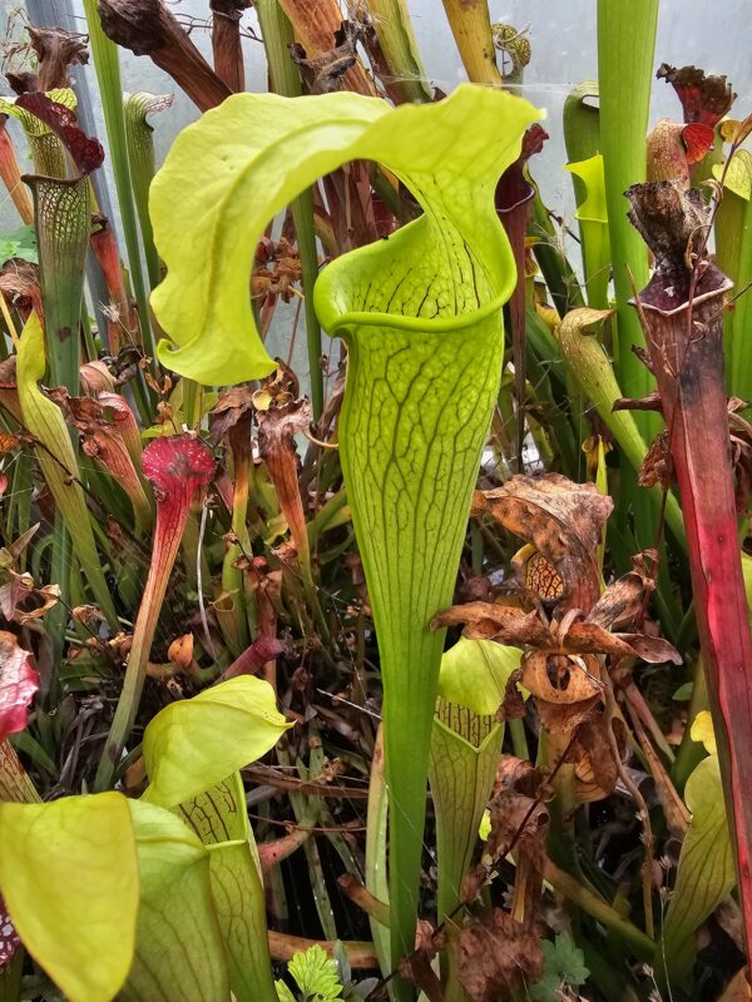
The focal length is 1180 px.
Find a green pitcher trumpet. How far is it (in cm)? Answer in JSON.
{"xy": [389, 348], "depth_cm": 55.2}
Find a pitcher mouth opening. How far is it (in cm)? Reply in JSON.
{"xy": [417, 321], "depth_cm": 53.6}
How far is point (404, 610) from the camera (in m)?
0.608
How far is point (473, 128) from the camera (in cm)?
47.4
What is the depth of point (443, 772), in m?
0.707
